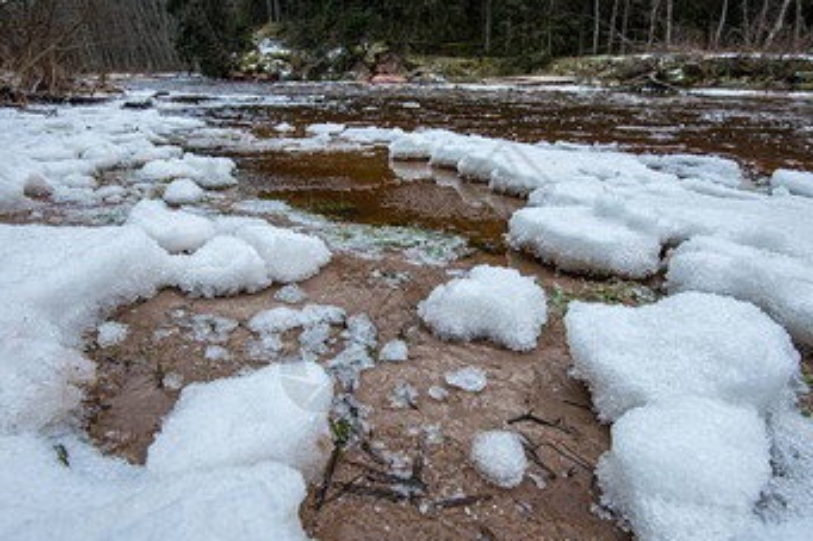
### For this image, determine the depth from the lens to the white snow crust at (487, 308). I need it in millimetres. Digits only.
937

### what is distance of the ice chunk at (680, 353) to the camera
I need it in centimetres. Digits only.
79.7

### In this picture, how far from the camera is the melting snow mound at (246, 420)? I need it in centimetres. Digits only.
67.2

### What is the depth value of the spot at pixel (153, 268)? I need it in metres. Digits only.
1.071

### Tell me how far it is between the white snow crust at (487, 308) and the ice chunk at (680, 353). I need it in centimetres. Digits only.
31.0

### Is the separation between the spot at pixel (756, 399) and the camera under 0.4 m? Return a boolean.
false

